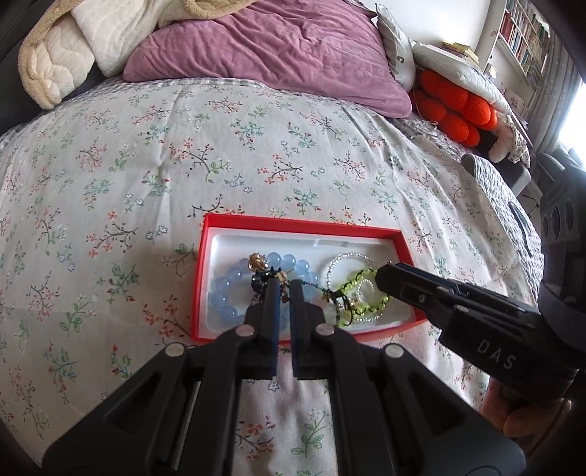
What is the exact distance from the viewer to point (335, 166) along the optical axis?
0.32m

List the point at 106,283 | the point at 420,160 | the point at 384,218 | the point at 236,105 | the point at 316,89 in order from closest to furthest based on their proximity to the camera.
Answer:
the point at 106,283 → the point at 384,218 → the point at 236,105 → the point at 420,160 → the point at 316,89

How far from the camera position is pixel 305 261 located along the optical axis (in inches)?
6.82

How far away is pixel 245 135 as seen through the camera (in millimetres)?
284

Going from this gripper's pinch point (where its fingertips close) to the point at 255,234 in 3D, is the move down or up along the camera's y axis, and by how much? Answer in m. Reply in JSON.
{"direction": "up", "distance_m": 0.031}

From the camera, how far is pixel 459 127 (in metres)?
0.58

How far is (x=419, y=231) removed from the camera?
286 mm

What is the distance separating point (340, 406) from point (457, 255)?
355 mm

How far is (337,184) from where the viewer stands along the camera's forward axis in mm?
299

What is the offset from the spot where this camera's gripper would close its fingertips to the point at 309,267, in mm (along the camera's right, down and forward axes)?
(21, -6, 44)

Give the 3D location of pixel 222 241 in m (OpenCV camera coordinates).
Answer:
(-0.046, 0.008, 0.166)

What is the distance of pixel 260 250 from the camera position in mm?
171

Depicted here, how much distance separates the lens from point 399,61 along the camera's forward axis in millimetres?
518

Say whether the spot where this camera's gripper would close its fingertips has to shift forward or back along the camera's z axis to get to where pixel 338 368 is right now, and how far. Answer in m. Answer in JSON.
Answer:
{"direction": "back", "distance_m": 0.071}

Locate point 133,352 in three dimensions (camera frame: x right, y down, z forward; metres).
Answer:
(-0.115, 0.094, 0.125)

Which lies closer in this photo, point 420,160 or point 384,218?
point 384,218

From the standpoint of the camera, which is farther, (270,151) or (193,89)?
(193,89)

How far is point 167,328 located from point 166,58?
0.54 meters

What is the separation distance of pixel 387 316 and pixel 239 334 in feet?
0.45

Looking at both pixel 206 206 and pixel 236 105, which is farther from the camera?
pixel 236 105

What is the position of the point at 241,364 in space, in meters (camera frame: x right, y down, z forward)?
(-0.014, 0.046, 0.067)

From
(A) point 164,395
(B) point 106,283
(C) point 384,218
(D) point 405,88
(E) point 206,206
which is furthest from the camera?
(D) point 405,88

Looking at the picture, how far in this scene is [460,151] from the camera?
1.852 feet

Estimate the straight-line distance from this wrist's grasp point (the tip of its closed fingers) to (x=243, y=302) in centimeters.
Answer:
3.2

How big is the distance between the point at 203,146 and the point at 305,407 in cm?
30.2

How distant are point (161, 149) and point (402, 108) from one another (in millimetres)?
674

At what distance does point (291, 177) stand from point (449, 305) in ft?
0.77
